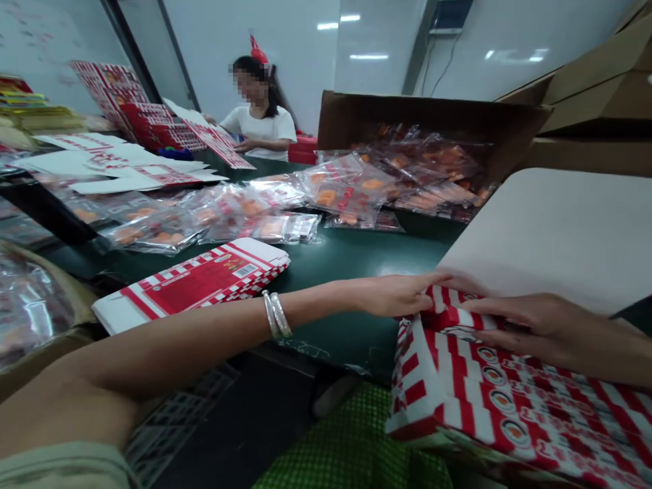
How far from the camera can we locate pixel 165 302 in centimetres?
34.7

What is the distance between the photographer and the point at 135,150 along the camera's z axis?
1.080 meters

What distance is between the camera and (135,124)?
48.85 inches

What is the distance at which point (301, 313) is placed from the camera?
0.634ft

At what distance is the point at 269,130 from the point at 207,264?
1.349 metres

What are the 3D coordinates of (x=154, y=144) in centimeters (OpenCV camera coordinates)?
(-104.8, -81.5, 133.2)

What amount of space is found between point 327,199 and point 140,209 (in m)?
0.583

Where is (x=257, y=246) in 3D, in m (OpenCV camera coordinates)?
(-0.149, 0.006, 0.479)

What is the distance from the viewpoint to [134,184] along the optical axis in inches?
30.31

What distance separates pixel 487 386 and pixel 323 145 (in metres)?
0.942

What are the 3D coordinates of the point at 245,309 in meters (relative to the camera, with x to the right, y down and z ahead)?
(-0.067, 0.073, 0.183)

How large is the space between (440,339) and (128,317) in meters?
0.424

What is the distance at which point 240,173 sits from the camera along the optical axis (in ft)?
4.954

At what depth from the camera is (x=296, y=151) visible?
76.53 inches

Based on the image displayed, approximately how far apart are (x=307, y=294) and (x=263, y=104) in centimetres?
162.2

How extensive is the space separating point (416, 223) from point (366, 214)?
0.205 m

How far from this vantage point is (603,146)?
755mm

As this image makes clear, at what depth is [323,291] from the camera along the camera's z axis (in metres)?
0.197
